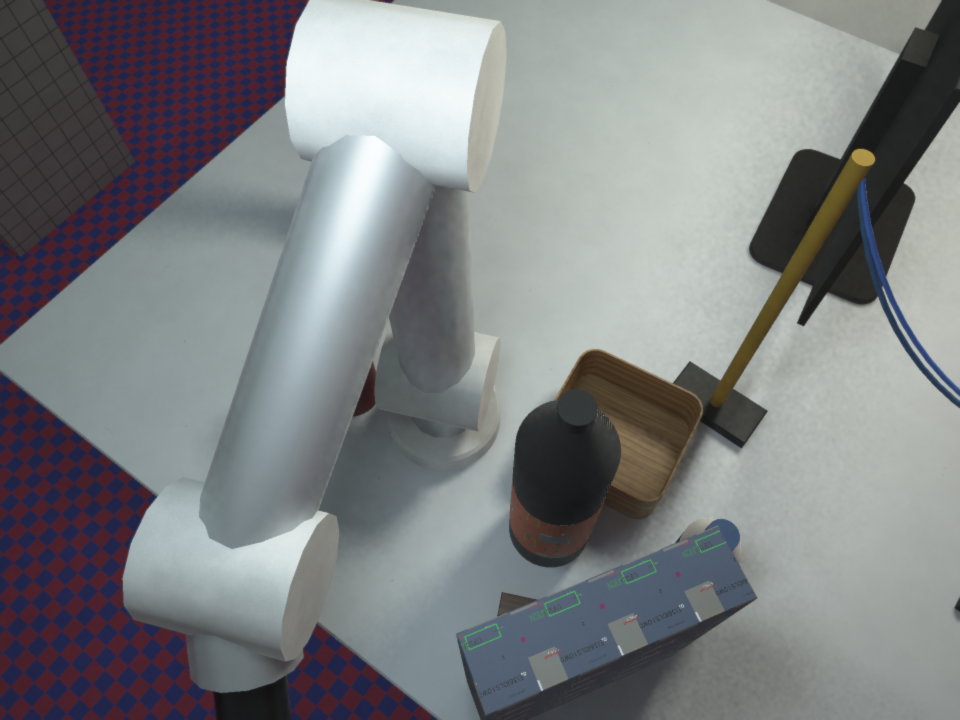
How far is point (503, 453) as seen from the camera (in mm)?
889

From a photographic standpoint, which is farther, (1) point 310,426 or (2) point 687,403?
(2) point 687,403

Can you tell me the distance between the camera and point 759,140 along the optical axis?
1113mm

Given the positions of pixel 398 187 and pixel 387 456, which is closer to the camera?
pixel 398 187

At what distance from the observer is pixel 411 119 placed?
428mm

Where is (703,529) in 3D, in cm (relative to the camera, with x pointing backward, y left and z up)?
(-72.7, -21.0, -15.9)

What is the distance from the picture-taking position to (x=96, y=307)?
98.9cm

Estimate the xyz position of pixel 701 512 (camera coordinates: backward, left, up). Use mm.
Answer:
(-853, -244, -168)

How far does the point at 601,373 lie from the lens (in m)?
0.921

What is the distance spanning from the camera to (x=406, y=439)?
2.823 feet

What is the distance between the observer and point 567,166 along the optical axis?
1094 mm

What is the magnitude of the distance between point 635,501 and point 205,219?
68.1cm

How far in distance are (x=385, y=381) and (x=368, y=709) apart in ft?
3.036

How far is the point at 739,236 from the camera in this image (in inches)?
40.64

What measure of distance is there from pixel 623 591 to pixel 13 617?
146.2 cm

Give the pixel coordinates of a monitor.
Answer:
(896, 152)

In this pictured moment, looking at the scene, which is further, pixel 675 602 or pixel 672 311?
pixel 672 311

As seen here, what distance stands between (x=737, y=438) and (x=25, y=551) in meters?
1.444
